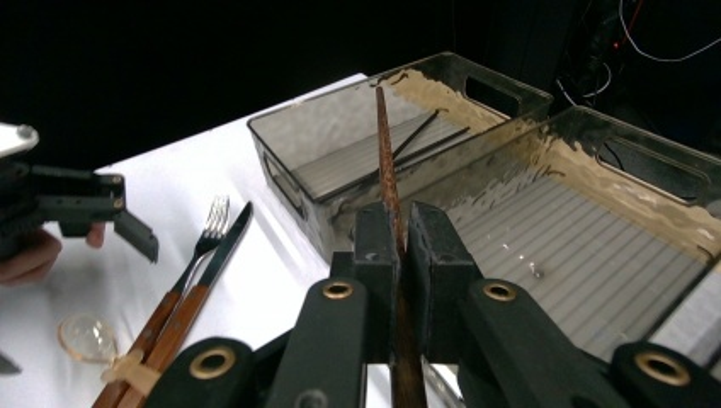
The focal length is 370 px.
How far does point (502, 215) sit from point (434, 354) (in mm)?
297

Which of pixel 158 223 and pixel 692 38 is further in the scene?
pixel 692 38

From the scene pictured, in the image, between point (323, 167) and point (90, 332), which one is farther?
point (323, 167)

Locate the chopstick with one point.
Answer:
(386, 162)

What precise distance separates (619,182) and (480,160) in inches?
5.86

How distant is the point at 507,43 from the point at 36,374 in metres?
1.424

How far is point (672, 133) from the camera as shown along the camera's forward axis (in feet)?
4.145

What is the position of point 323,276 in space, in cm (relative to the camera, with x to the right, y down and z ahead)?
(-3.0, 6.0, 30.9)

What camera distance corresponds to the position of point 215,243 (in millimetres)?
340

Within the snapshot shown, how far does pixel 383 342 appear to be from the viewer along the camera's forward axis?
0.239 feet

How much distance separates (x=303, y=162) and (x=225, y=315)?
19.2cm

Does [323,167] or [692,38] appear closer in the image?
[323,167]

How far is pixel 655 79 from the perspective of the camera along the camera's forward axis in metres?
1.279

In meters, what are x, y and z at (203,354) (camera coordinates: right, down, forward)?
(-0.023, 0.022, 0.054)

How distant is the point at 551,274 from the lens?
0.295 m

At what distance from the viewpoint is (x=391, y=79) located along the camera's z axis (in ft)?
1.403

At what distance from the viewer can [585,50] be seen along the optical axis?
1.403 metres

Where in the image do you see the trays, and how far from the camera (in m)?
[512, 181], 0.349 m

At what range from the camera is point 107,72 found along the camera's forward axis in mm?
725
